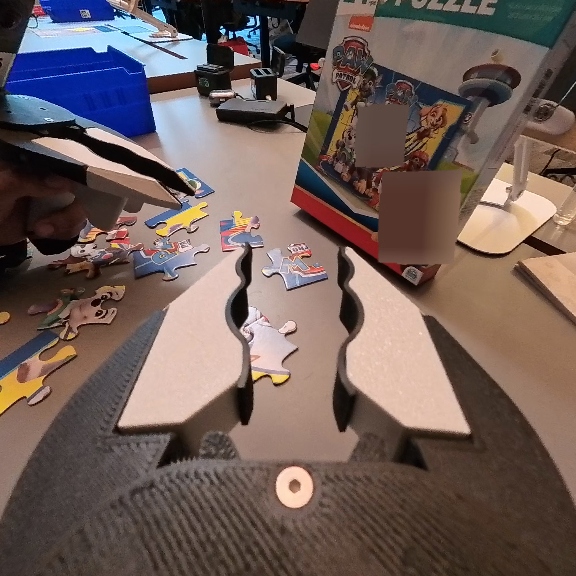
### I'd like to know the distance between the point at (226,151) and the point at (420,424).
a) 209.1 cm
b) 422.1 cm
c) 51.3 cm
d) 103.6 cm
c

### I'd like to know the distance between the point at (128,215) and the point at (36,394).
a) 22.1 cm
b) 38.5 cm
a

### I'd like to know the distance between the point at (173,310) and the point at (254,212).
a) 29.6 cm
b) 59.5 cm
a

